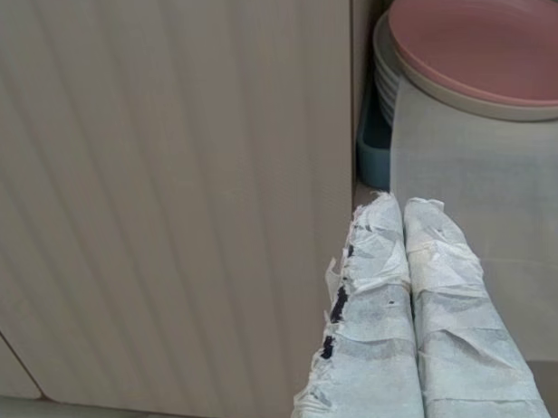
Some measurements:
### distance from camera to the surface at column 160, row 267? Tell me briefly.
Roughly 58.6 cm from the viewpoint.

### Identify the one closer to the camera: the surface at column 136, row 117 or the surface at column 215, row 413. Answer in a sentence.
I'd say the surface at column 136, row 117.

### What distance is the surface at column 236, row 60 from the camera at? Tell me briefly.
42.0 cm, roughly.

### At what distance from the camera does the surface at column 4, row 23 appear? Answer in a sentence.
I'd say 44.2 cm.

### How far off is the surface at column 403, row 104 from whoever took this picture? Tell me briefly.
About 50.2 cm from the camera.

